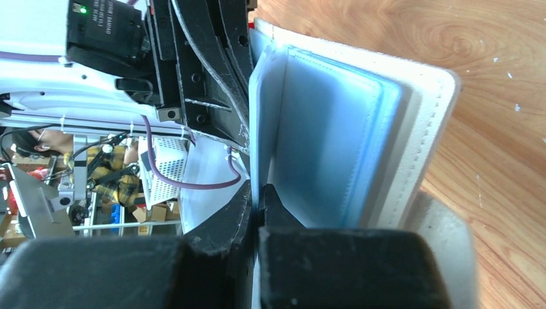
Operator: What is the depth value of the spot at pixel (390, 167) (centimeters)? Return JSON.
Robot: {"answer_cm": 9}
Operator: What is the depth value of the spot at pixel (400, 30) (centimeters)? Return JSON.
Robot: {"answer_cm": 24}
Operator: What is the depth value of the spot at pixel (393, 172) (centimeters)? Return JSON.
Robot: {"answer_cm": 9}
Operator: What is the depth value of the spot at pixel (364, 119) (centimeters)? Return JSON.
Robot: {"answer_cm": 9}
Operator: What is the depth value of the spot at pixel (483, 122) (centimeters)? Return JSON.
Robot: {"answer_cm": 18}
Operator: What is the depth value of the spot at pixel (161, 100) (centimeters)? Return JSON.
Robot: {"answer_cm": 21}
